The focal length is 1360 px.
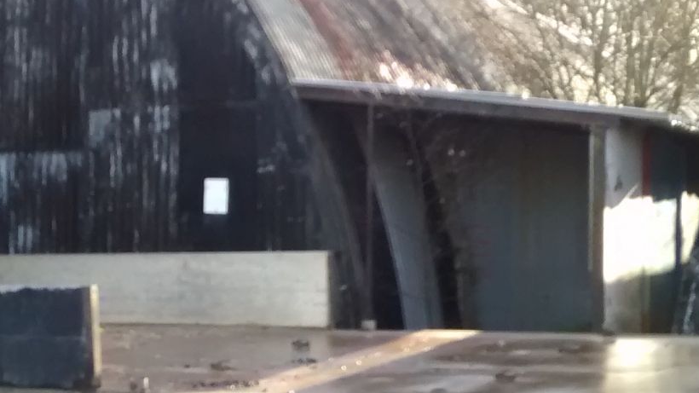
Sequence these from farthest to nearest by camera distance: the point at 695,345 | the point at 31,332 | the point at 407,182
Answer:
the point at 407,182 > the point at 695,345 > the point at 31,332

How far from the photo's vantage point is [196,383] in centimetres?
599

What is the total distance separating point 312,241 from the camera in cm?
1154

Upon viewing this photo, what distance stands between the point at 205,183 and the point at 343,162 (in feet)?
4.06

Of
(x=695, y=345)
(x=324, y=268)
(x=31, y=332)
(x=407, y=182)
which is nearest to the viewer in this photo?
(x=31, y=332)

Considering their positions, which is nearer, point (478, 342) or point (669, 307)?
point (478, 342)

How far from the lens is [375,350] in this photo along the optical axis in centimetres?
717

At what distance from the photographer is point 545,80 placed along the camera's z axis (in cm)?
1722

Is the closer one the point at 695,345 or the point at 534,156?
the point at 695,345

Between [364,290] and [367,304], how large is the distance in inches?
5.0

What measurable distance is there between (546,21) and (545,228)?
4.98 m

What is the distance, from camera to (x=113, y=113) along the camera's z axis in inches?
497

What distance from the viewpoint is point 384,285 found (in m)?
12.2

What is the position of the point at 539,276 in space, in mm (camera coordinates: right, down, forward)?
(1856, 793, 13604)

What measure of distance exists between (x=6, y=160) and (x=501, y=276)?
5008 mm

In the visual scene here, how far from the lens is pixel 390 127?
495 inches

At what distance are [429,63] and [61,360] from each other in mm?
10246

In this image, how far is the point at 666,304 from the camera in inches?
568

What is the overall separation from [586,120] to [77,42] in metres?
4.84

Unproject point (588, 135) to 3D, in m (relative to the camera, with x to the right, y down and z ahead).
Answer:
(2.10, -0.54, 12.29)

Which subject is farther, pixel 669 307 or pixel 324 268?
pixel 669 307

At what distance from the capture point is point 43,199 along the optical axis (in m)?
12.9

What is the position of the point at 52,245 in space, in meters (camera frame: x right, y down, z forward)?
(-2.85, 0.46, 12.90)
